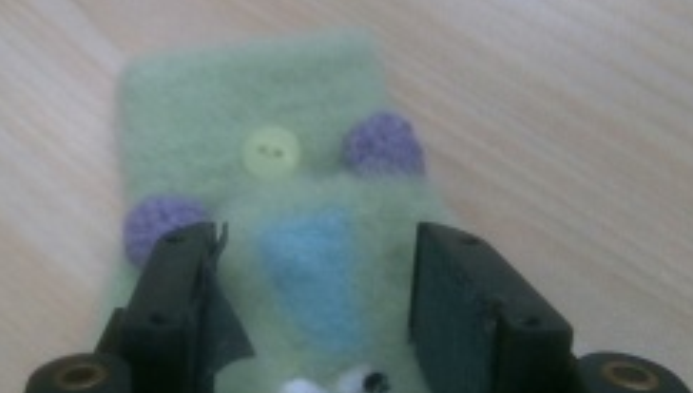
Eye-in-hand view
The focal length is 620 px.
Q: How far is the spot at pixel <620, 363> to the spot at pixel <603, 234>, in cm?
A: 7.2 centimeters
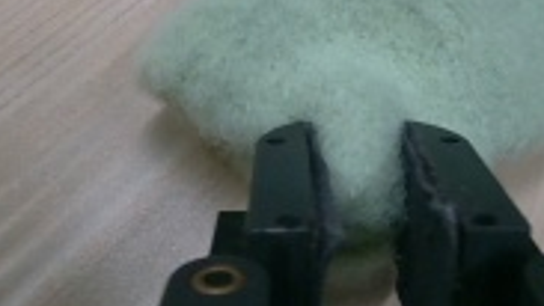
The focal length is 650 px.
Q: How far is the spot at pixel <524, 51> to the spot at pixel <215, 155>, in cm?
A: 5.7 centimeters
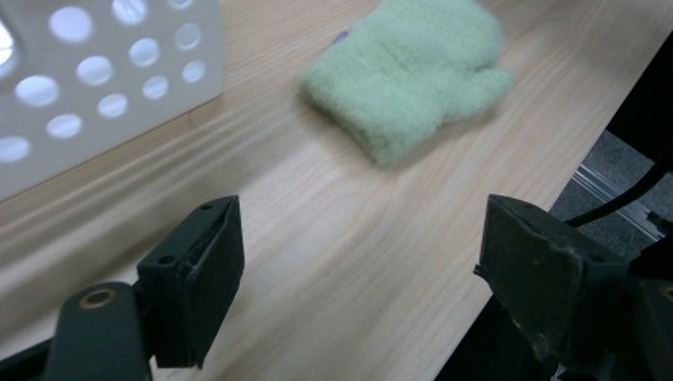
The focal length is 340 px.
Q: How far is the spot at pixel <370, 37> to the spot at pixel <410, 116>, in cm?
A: 4.8 centimeters
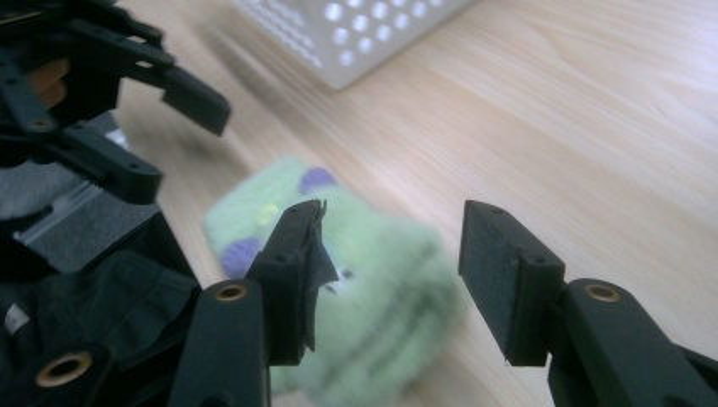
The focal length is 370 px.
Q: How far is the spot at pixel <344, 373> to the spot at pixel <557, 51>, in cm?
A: 21.5 centimeters
